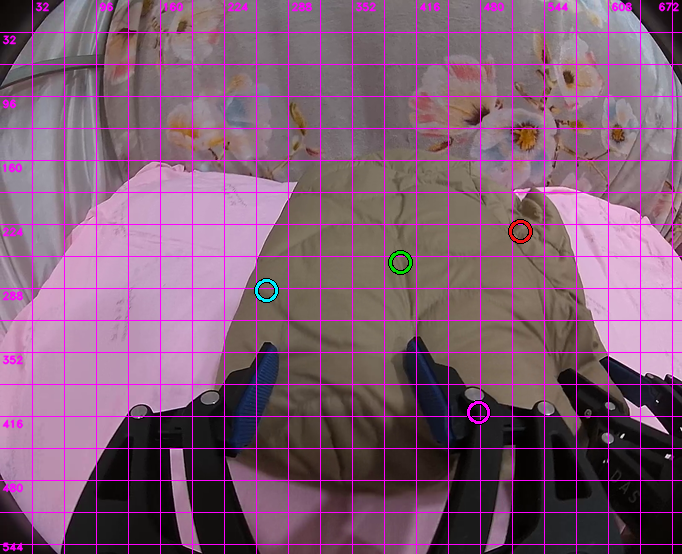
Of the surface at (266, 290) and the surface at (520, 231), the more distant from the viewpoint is the surface at (520, 231).
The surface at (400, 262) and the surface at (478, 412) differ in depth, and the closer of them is the surface at (478, 412).
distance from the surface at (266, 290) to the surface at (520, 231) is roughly 19.3cm
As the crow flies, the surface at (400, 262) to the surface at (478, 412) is 10.4cm.
